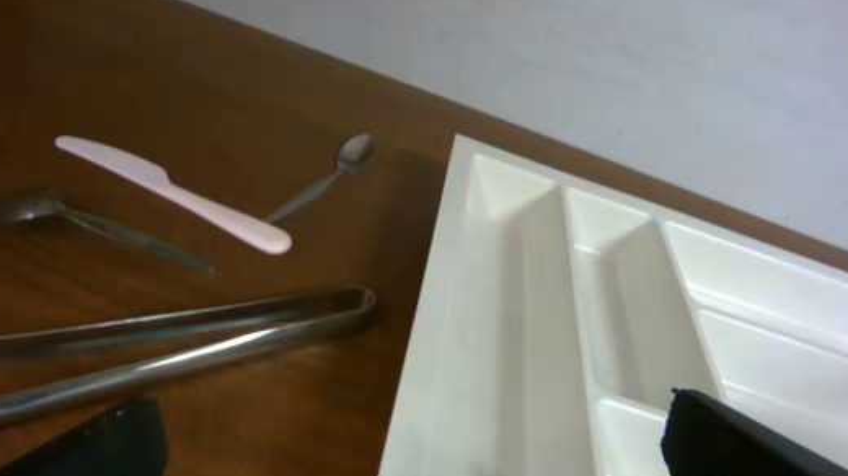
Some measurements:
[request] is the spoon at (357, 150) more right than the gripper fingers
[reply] Nope.
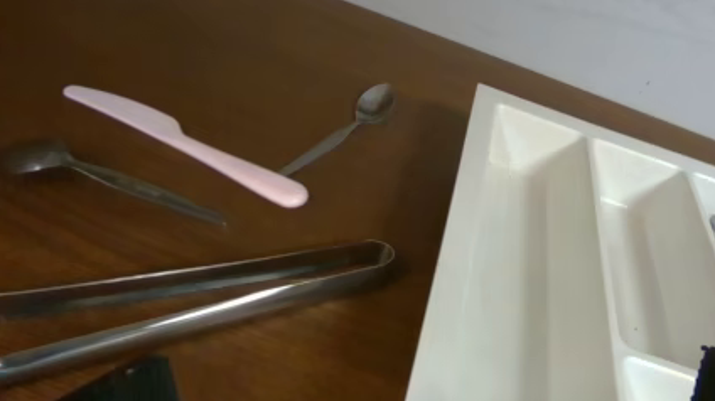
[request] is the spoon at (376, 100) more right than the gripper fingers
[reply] Nope.
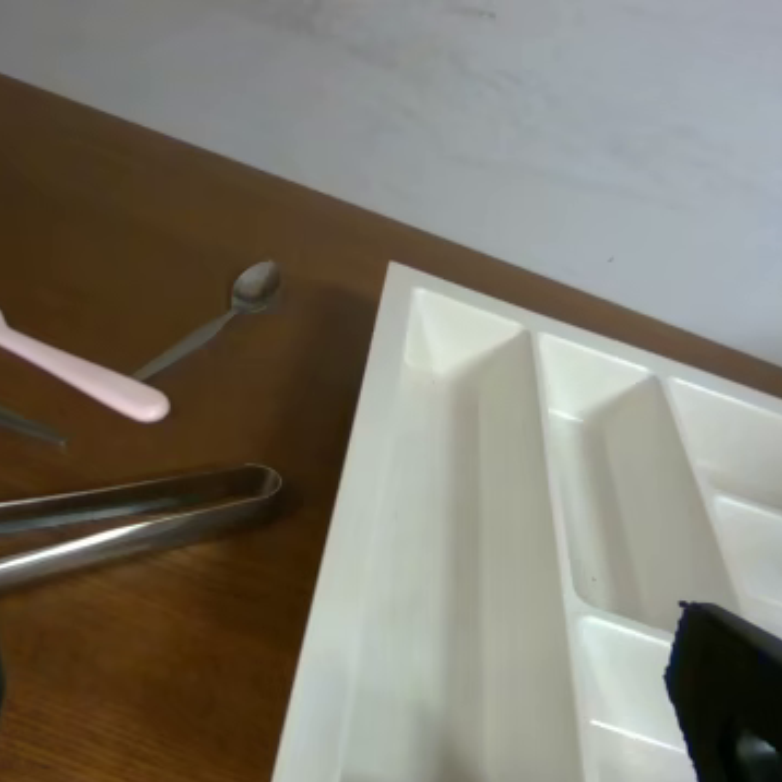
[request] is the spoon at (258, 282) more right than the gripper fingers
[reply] Nope.
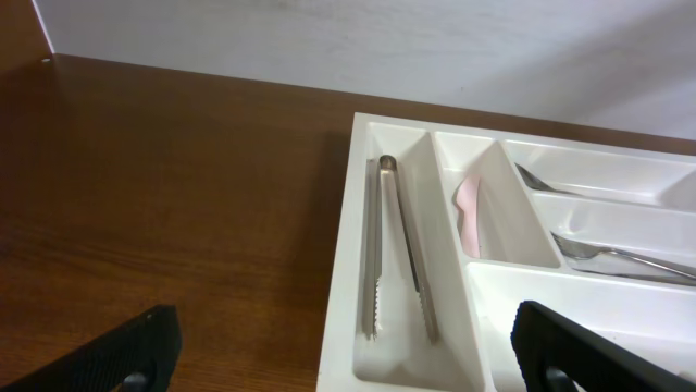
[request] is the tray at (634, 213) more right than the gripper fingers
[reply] Yep.
